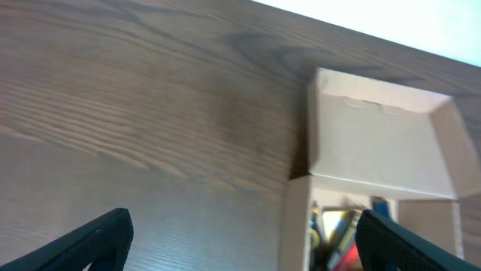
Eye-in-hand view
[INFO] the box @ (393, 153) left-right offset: right 201 mm
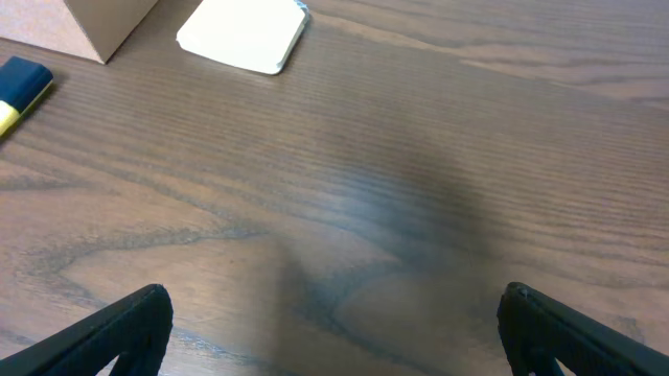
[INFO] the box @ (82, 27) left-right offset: left 160 mm
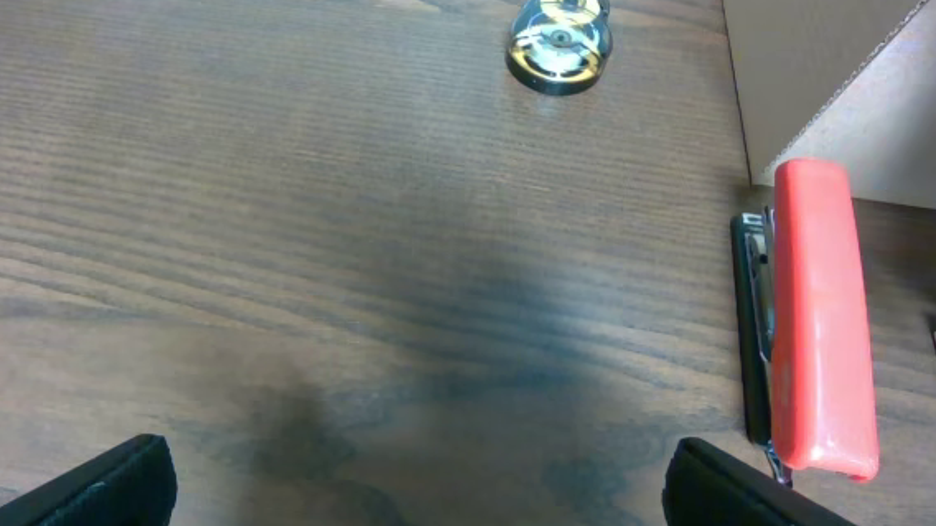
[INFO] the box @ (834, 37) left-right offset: right 145 mm
